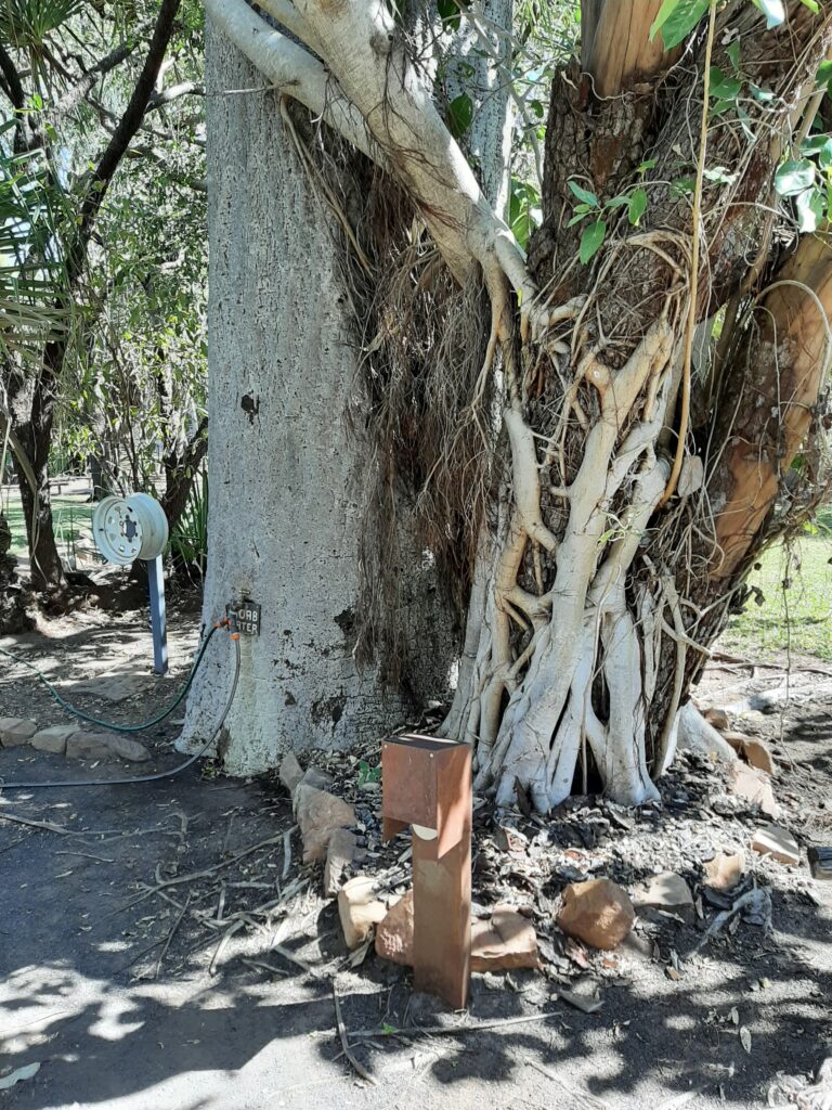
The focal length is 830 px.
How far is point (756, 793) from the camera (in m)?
3.300
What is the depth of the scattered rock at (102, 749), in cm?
390.2
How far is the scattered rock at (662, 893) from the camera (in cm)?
268.2
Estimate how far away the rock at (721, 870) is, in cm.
277.8
